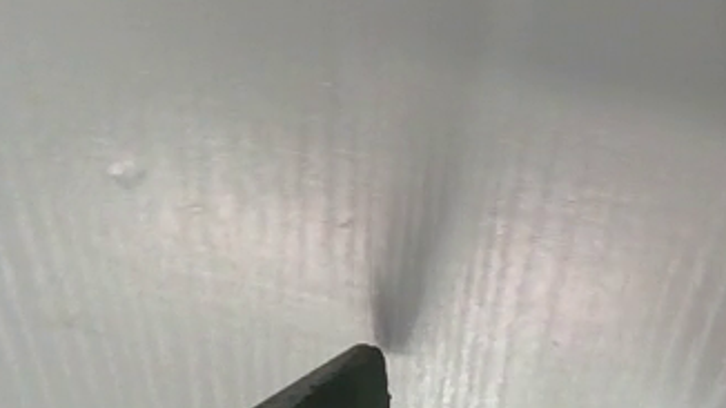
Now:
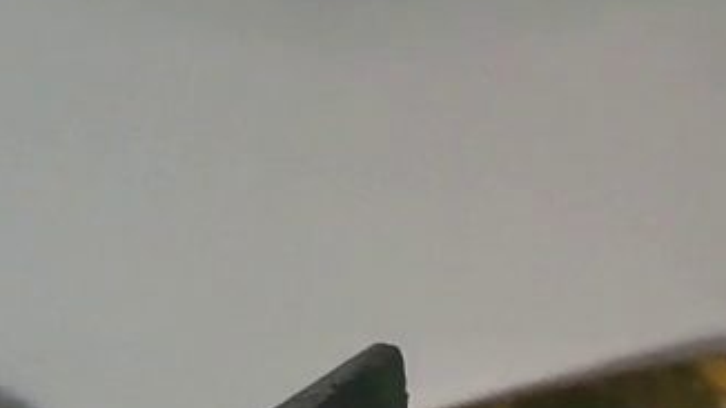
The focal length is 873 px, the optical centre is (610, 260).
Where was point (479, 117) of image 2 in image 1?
out of view
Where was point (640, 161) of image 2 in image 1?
[80, 263]
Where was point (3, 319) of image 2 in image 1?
out of view
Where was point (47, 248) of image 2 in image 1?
out of view
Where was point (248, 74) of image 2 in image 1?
out of view
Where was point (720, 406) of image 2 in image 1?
out of view
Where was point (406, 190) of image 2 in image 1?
out of view
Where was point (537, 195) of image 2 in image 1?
out of view
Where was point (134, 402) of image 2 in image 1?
out of view
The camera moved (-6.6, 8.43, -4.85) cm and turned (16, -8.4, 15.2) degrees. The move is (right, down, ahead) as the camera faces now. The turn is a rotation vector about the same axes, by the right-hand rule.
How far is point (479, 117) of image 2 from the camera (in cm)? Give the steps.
Match in image 1: out of view, so can't triangulate
Depth: about 19.4 cm
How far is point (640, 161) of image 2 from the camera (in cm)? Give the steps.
Match in image 1: (80, 263)
Lens distortion: small
Corrected for the turn = (80, 263) rotated by (-16, 8.4, -15.2) degrees = (266, 625)
Disparity in y = 625 - 161 = 464 px
Pixels from centre = 625 - 260 = 365 px
Depth = (focal length * move down - pixels from centre * move ahead) / disparity = (873 * 8.43 - 365 * (-4.85)) / 464 = (7359.39 - (-1770.25)) / 464 = 9129.64 / 464 = 19.7 cm
